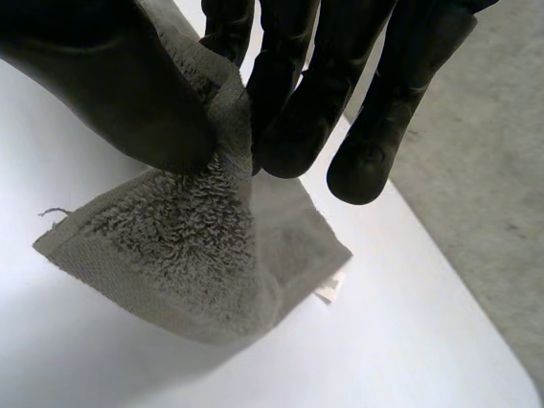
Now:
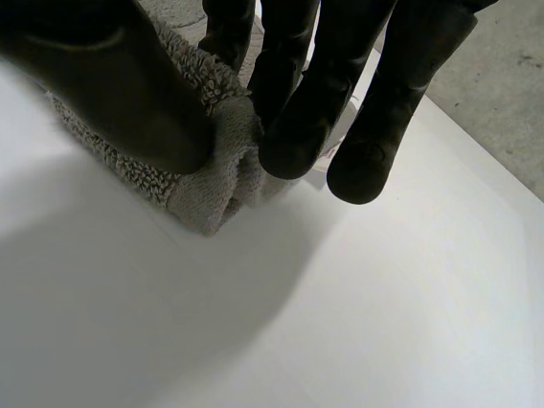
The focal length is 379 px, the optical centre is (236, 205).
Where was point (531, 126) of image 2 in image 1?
[509, 283]
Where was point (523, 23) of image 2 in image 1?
[514, 199]
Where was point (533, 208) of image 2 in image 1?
[490, 361]
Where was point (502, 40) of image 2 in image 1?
[495, 207]
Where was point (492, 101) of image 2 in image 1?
[481, 252]
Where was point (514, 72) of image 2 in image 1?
[502, 235]
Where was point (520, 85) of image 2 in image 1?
[505, 247]
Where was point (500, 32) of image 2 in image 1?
[495, 200]
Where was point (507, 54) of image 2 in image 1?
[498, 219]
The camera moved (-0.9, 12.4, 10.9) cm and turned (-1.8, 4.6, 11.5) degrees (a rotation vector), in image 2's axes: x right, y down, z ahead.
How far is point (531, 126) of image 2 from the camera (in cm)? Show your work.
In image 1: (509, 283)
Lens distortion: small
Without the rotation = (509, 283) rotated by (1.8, -4.6, -11.5) degrees = (473, 217)
Parallax in y = 217 − 126 = 91 px
Pixels from centre = 217 − 205 = 12 px
Depth = (focal length × move down − pixels from centre × move ahead) ÷ parallax = (379 × 12.4 − 12 × 10.9) ÷ 91 = (4699.6 − 130.8) ÷ 91 = 4568.8 ÷ 91 = 50.2 cm
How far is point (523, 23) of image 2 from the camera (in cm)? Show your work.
In image 1: (514, 199)
Lens distortion: small
Without the rotation = (514, 199) rotated by (1.8, -4.6, -11.5) degrees = (463, 138)
Parallax in y = 138 − 23 = 115 px
Pixels from centre = 138 − 205 = -67 px
Depth = (focal length × move down − pixels from centre × move ahead) ÷ parallax = (379 × 12.4 − (-67) × 10.9) ÷ 115 = (4699.6 − (-730.3)) ÷ 115 = 5429.9 ÷ 115 = 47.2 cm
